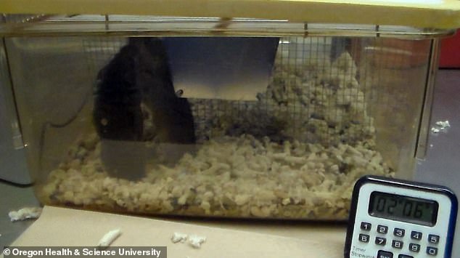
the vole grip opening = 0.068m.
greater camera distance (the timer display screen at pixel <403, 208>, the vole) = The vole.
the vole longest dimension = 0.100m.
